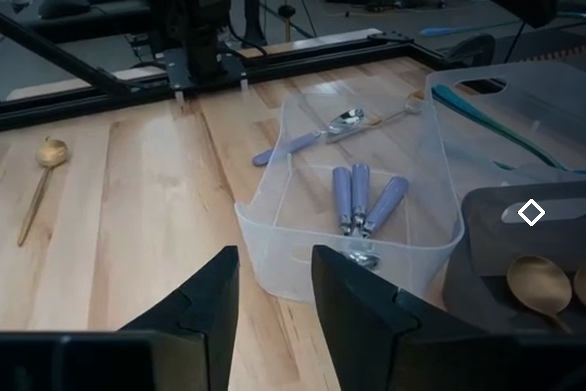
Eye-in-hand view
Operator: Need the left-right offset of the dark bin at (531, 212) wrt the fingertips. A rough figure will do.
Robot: 182 mm to the right
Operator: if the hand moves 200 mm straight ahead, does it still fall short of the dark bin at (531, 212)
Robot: No
